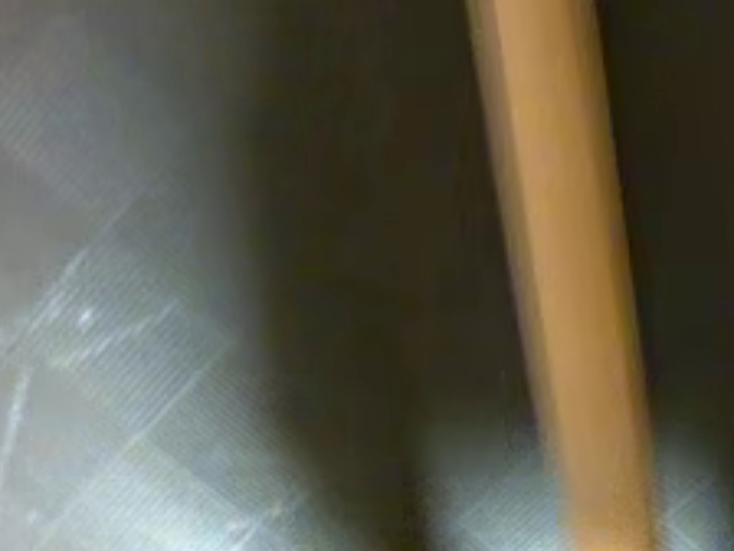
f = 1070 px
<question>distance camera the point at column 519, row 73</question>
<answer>79 mm</answer>
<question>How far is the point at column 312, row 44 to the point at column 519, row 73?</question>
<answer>16 mm</answer>
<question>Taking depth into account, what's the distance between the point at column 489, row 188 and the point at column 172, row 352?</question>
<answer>31 mm</answer>
